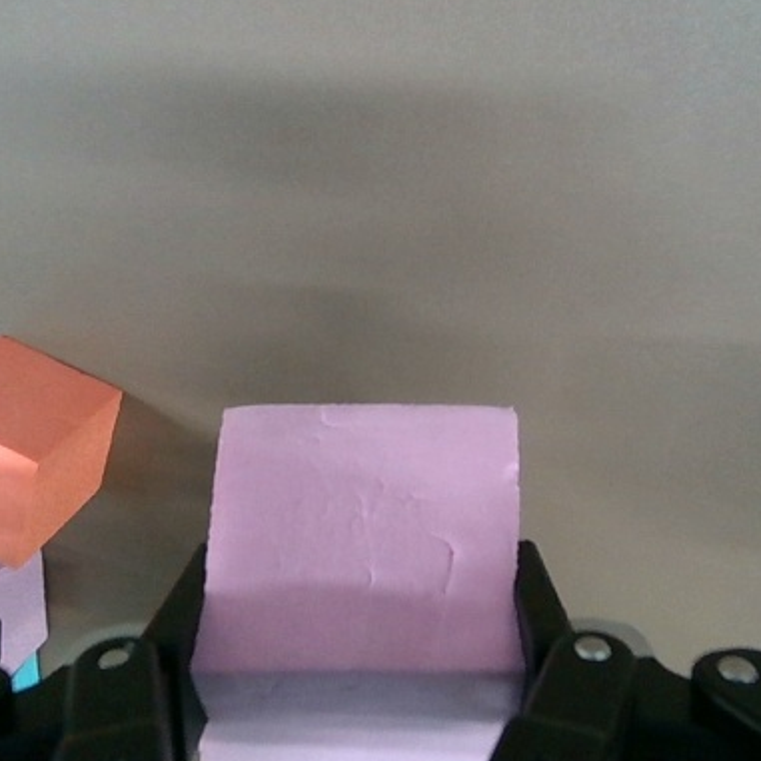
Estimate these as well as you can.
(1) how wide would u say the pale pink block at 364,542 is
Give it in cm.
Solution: 5.5
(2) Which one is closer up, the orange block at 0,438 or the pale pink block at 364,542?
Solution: pale pink block
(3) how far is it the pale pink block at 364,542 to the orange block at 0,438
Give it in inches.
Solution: 8.2
